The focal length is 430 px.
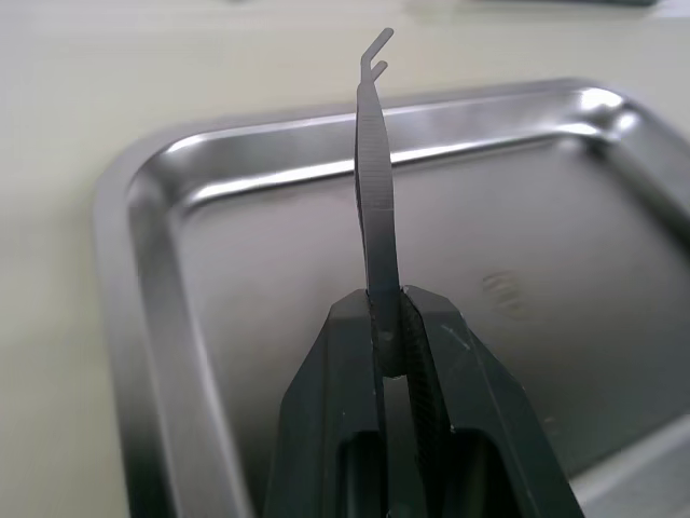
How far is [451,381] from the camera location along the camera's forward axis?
0.211 feet

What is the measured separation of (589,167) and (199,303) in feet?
0.838

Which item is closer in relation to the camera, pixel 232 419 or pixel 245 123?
pixel 232 419

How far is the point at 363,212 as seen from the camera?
0.103 m

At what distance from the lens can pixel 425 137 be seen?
24.1 cm

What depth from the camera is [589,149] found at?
0.927 ft

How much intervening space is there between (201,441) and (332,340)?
77 millimetres

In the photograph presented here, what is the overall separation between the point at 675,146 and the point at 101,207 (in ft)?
1.072

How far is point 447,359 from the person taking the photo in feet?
0.223

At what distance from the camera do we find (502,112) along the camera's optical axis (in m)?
0.257

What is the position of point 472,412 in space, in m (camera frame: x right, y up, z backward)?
(0.018, -0.022, -0.060)

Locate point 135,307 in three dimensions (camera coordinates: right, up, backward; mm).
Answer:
(-69, -15, -137)

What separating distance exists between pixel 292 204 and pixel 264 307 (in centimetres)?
6.0

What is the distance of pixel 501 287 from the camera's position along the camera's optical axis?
0.197 meters

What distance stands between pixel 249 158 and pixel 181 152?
30mm

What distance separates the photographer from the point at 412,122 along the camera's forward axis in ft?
0.771

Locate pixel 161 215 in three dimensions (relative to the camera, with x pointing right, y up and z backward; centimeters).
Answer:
(-7.8, 1.9, -17.8)

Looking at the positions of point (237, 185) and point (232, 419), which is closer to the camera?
point (232, 419)

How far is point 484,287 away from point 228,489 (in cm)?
13.5

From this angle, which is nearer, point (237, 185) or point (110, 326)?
point (110, 326)

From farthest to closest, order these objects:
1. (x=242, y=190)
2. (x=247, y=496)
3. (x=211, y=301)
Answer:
(x=242, y=190) → (x=211, y=301) → (x=247, y=496)

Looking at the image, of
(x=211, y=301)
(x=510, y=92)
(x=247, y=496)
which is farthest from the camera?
(x=510, y=92)

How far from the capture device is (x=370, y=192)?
0.105m
